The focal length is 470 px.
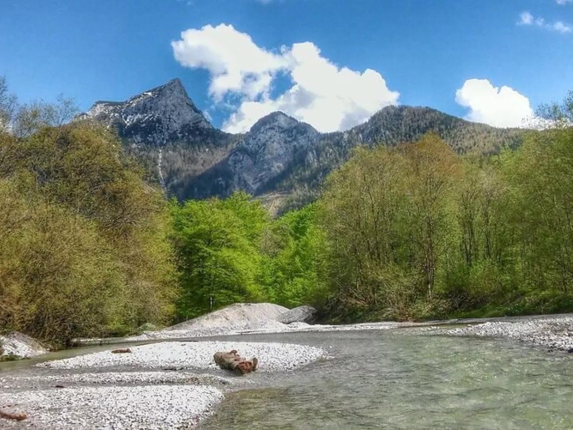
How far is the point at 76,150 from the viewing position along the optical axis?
42.6 meters

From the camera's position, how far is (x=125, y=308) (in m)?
40.7

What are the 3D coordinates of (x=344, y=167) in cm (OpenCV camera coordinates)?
(657, -536, 5254)

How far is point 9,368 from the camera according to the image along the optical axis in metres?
22.6

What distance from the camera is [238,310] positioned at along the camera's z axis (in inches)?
2075

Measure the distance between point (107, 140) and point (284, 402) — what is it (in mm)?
37663

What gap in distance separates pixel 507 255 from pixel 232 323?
92.7 ft

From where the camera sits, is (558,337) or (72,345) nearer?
(558,337)

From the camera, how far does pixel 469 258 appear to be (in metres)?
45.3

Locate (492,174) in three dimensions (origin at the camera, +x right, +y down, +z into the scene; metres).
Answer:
(20.38, -4.04, 45.75)

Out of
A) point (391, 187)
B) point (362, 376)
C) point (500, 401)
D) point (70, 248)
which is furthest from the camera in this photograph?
point (391, 187)

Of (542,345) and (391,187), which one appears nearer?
(542,345)

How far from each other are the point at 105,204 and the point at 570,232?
39779mm

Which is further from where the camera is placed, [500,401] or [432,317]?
[432,317]

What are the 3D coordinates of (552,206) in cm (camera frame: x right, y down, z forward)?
(2054, -62, 3562)

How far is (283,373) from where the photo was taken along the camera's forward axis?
61.0 ft

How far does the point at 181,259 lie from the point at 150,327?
550 inches

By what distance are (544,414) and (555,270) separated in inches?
1183

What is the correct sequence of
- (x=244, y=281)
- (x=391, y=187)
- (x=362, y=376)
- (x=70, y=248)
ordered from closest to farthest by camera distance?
(x=362, y=376)
(x=70, y=248)
(x=391, y=187)
(x=244, y=281)

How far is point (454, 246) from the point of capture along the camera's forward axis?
46268mm

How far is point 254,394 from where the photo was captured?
15.0 meters

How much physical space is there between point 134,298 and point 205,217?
2114cm

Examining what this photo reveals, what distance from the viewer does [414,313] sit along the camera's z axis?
43.4m
